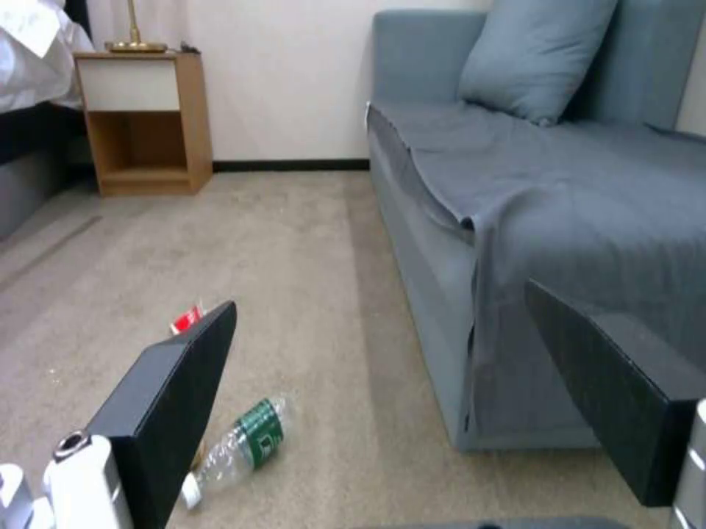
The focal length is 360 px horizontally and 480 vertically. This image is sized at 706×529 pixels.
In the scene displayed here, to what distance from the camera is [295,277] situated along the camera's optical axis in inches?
40.34

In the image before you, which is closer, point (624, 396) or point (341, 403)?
point (624, 396)

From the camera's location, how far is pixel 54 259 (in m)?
1.09

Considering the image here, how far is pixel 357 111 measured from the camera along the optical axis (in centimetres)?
183.6

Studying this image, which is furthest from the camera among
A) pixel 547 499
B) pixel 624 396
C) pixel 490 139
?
pixel 490 139

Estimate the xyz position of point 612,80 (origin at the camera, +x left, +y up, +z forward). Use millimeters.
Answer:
(-763, 399, 1053)

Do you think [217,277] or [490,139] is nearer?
[490,139]

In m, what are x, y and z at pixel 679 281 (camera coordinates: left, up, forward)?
(-0.386, -0.018, 0.423)

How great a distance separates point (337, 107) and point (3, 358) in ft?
4.78

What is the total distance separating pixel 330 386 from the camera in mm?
693

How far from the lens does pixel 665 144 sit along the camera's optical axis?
816 millimetres

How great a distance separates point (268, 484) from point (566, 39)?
1.16 m

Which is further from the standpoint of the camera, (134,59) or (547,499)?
(134,59)

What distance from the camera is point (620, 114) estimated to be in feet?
3.40

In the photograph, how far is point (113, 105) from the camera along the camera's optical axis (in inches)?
56.51

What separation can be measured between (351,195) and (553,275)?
1.24 metres

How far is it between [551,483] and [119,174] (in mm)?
1751

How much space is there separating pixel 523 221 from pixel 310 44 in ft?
5.11

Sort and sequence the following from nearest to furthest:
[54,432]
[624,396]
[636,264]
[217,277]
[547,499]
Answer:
[624,396] → [636,264] → [547,499] → [54,432] → [217,277]

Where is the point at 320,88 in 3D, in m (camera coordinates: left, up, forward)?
(0.162, 0.642, 1.790)

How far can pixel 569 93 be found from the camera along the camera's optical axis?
1057 mm

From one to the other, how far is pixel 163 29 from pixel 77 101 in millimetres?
463

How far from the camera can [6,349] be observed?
764 mm
